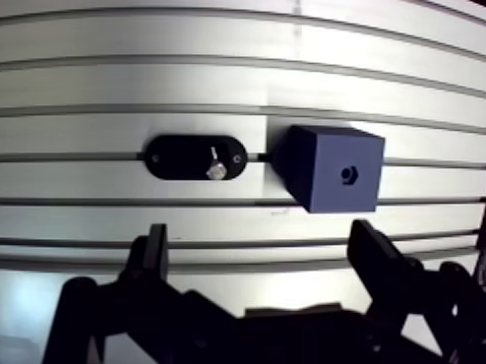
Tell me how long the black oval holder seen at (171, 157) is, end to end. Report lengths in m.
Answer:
Roughly 0.108 m at its longest.
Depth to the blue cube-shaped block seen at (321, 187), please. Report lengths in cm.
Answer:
It's roughly 33.5 cm from the lens.
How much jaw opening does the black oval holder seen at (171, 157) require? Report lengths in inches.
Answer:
Looks like 1.7 in.
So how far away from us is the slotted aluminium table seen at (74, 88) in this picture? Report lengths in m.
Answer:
0.362 m from the camera.
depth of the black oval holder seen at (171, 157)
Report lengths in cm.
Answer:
The camera is 37.3 cm from the black oval holder seen at (171, 157).
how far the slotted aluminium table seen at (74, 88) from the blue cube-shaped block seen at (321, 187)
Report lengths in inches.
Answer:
approx 10.3 in
